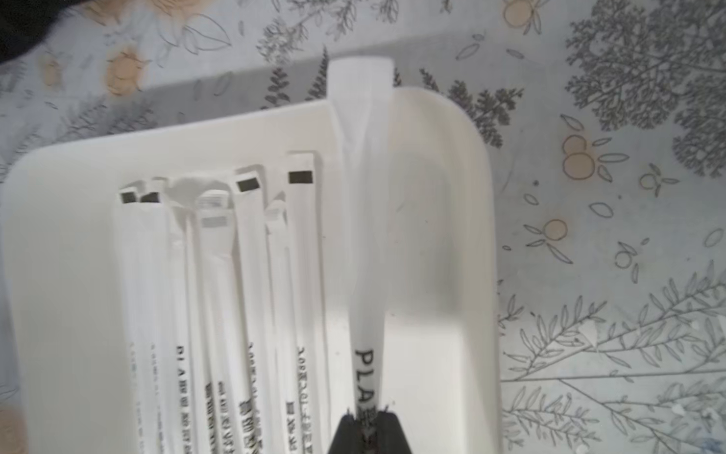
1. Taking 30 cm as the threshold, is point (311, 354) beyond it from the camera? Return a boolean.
false
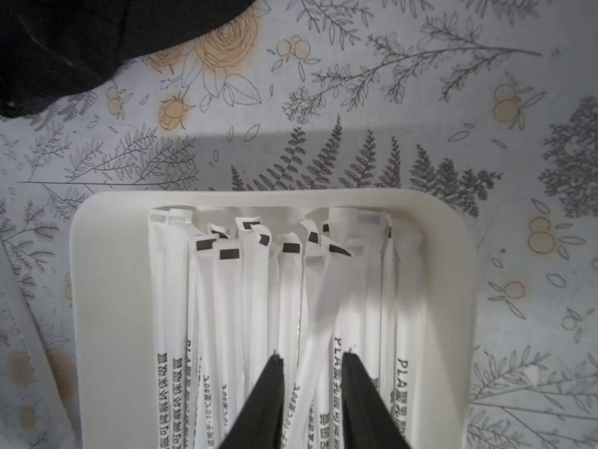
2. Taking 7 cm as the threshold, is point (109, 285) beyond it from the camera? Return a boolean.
true
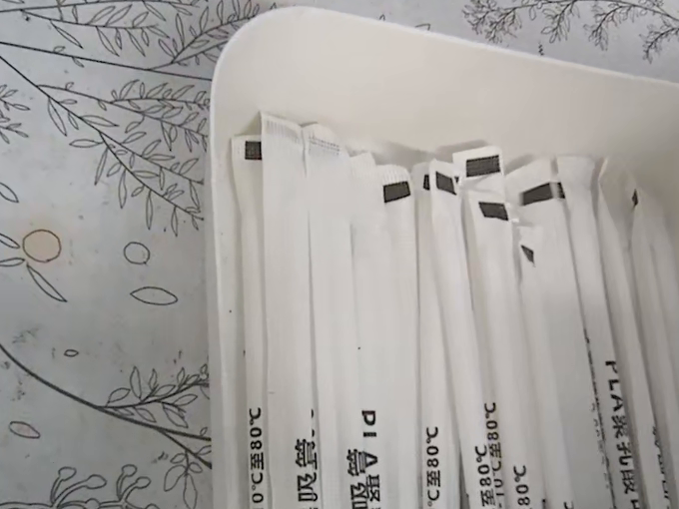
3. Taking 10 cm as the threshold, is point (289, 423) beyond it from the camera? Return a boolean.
true
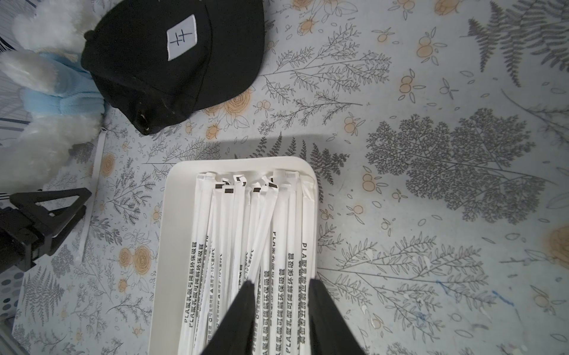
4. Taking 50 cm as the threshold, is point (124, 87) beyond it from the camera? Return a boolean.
false
